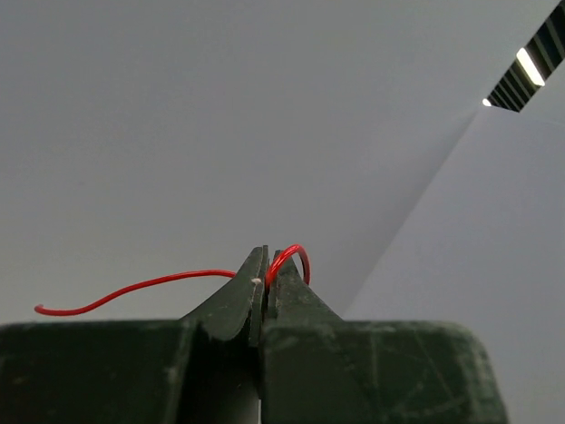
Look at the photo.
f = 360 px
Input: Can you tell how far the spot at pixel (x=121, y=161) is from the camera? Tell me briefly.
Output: The spot at pixel (x=121, y=161) appears at a camera distance of 44.5 cm.
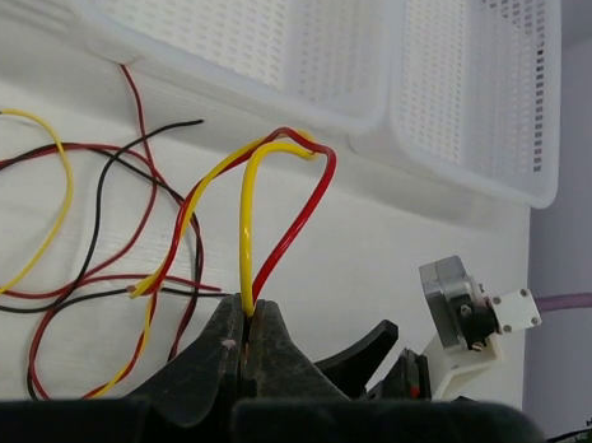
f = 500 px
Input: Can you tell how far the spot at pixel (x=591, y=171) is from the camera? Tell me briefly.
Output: The spot at pixel (x=591, y=171) appears at a camera distance of 73.9 cm.
